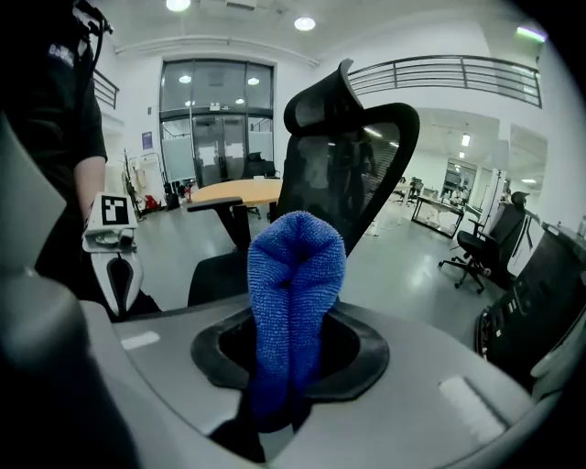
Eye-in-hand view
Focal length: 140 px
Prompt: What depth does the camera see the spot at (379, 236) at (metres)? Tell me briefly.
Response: Roughly 1.92 m from the viewpoint.

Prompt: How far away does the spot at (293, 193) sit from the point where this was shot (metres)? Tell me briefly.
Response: Roughly 0.48 m.

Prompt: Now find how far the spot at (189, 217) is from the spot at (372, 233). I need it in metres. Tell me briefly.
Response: They're about 3.44 m apart.

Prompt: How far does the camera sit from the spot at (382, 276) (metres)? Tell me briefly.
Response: Approximately 1.24 m.

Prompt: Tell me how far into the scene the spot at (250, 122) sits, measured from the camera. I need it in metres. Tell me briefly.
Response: 3.71 m.

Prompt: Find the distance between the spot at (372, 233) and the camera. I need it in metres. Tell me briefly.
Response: Somewhere near 2.00 m.

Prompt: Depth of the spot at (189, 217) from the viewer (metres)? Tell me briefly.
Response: About 2.45 m.

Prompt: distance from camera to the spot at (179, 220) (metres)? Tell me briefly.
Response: Close to 2.33 m.

